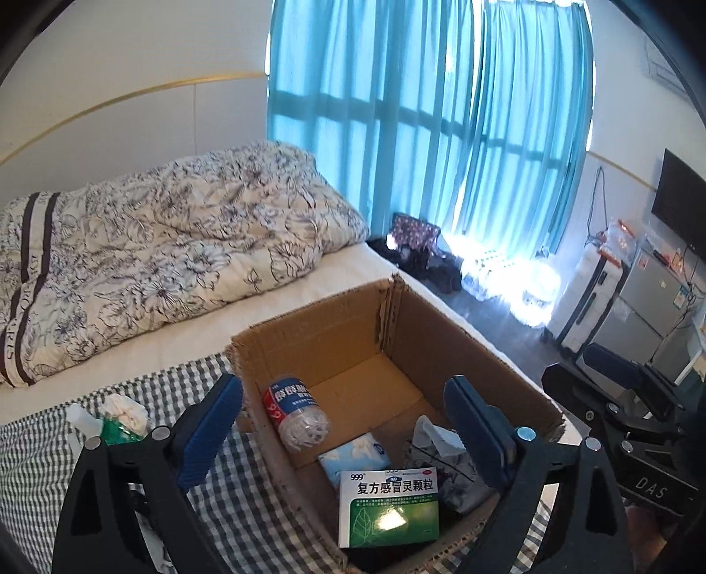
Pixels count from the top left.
Measured from the camera, the spot at pixel x=532, y=164 sits behind the spot at pixel x=163, y=292 by 3 feet.
Of the spot at pixel x=457, y=193 and the spot at pixel x=516, y=328, the camera is closer to the spot at pixel x=516, y=328.
By my estimate, the spot at pixel x=504, y=301 is 5 feet from the camera.
The vector from the spot at pixel x=457, y=193 to the spot at pixel x=234, y=165 has a length of 6 feet.
The real-world distance between the spot at pixel x=406, y=176 and the spot at pixel x=504, y=301 is approximately 4 feet.
Comparing the spot at pixel x=406, y=176 and the spot at pixel x=234, y=165, the more distant object is the spot at pixel x=406, y=176.
